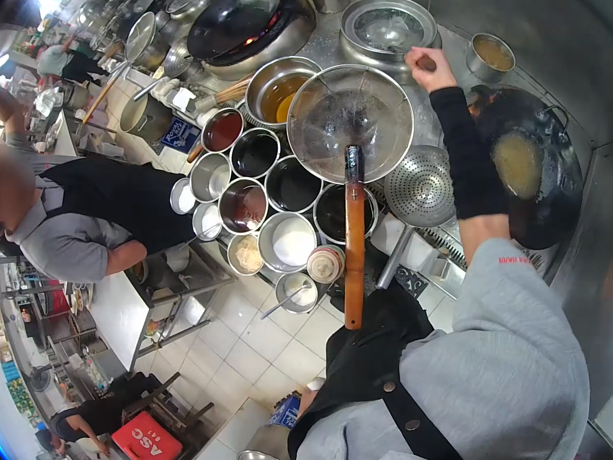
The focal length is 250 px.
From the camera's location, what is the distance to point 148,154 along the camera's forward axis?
2.028 meters

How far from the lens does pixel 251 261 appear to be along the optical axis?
75.3 cm

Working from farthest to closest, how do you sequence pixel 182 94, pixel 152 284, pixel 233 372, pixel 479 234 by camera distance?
pixel 233 372
pixel 152 284
pixel 182 94
pixel 479 234

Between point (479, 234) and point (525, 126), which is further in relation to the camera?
point (525, 126)

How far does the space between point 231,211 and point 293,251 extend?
0.734 ft

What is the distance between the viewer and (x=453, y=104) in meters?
0.347

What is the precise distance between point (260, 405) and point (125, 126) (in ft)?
7.727

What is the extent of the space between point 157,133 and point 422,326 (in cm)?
189.6

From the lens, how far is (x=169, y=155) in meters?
1.957

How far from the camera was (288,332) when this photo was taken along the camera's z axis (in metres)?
1.599

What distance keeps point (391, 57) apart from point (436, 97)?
42.8 centimetres

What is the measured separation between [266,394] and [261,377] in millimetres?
160

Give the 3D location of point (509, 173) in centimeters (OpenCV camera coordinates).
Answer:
(61.0, -17.4, 56.1)

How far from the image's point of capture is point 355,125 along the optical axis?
0.581m

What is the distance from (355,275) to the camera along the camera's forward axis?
0.550 m

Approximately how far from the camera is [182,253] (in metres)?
1.554

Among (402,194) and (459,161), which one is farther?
(402,194)

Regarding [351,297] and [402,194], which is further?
[402,194]

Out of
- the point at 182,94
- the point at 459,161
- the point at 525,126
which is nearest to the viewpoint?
the point at 459,161

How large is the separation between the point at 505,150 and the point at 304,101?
0.614 meters

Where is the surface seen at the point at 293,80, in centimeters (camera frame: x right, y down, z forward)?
(-4.8, -46.8, 68.9)

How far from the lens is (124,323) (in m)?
0.940

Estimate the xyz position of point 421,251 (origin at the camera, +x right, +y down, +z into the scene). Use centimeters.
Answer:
(33.1, 6.2, 66.9)
